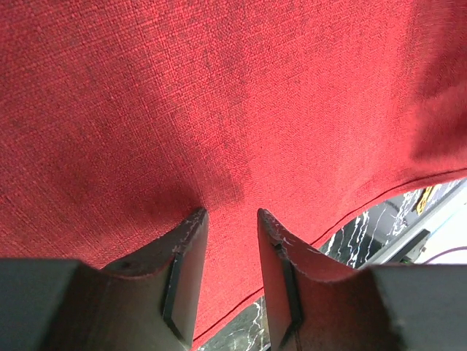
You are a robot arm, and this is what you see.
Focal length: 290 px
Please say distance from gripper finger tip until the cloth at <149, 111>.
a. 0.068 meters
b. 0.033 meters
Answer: a. 0.068 meters
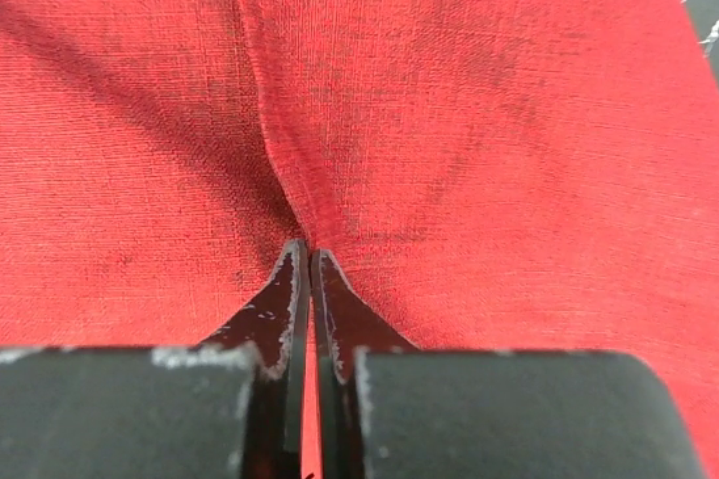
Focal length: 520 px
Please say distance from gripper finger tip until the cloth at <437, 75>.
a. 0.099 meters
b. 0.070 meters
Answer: b. 0.070 meters
